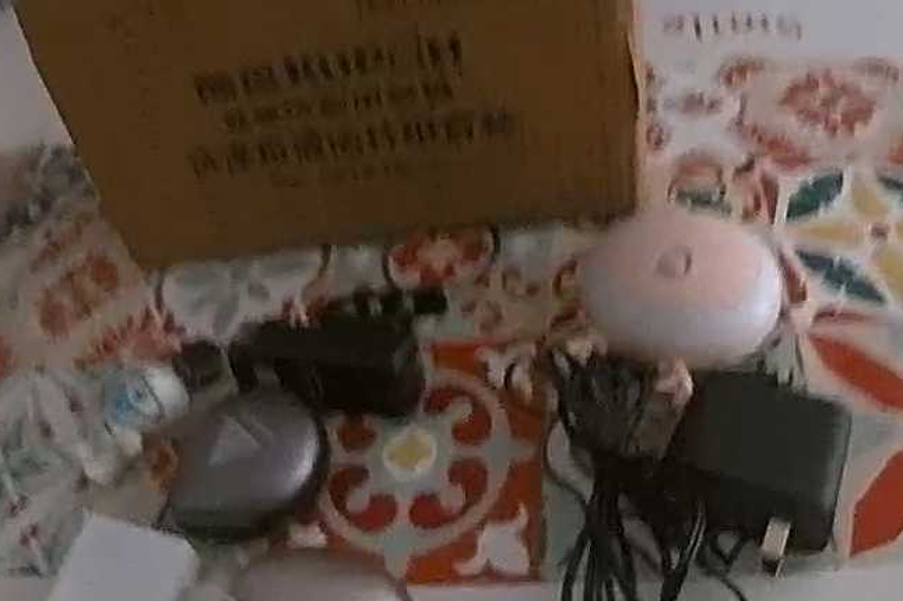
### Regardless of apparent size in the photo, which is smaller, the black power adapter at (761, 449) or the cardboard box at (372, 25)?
The black power adapter

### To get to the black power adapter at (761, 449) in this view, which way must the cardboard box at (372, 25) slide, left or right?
Right

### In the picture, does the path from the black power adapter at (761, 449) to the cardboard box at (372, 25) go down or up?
Up

